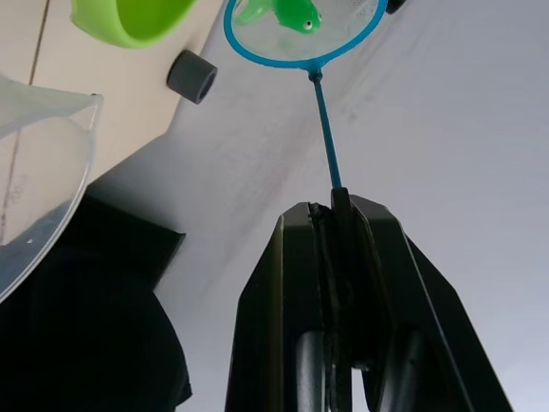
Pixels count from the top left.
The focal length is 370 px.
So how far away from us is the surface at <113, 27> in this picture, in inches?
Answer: 6.4 inches
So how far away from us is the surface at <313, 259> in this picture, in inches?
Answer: 2.6 inches
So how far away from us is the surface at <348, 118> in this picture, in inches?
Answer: 26.5 inches
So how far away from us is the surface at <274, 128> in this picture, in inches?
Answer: 28.2 inches
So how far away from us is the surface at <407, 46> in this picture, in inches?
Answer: 23.8 inches
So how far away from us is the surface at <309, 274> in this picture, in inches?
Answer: 2.5 inches
